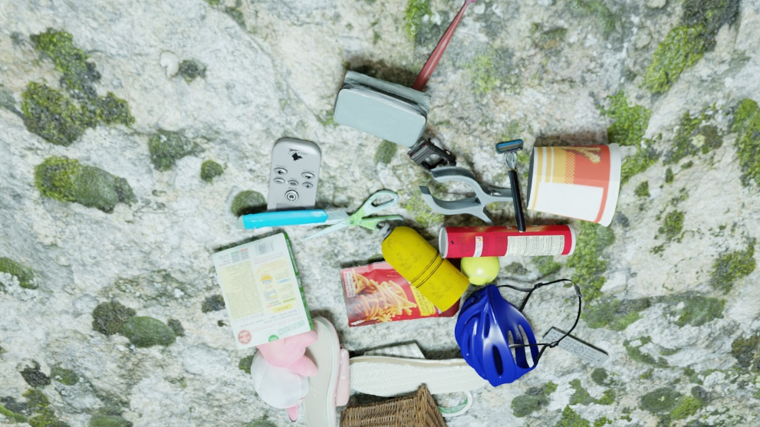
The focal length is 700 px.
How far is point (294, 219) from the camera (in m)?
1.115
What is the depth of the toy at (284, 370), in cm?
126.1
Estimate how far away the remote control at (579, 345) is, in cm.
132.5
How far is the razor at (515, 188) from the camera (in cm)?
109.9
